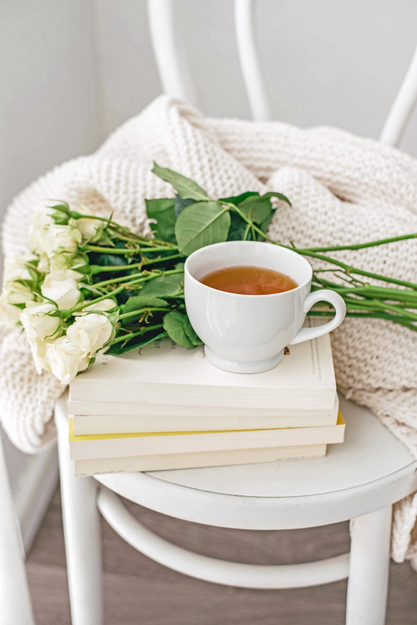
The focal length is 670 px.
Is the white teacup's width under 30 cm?
Answer:
yes
How long is it, the stack of books?
Answer:
about 20.0 cm
